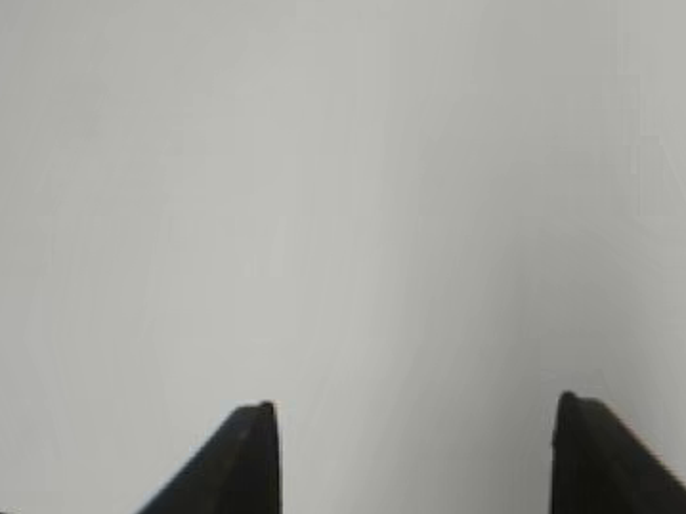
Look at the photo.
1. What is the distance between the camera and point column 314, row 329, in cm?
33.1cm
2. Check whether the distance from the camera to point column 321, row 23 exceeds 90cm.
No
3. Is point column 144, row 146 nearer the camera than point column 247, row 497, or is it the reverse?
Point column 247, row 497
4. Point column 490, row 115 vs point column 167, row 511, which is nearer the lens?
Point column 167, row 511
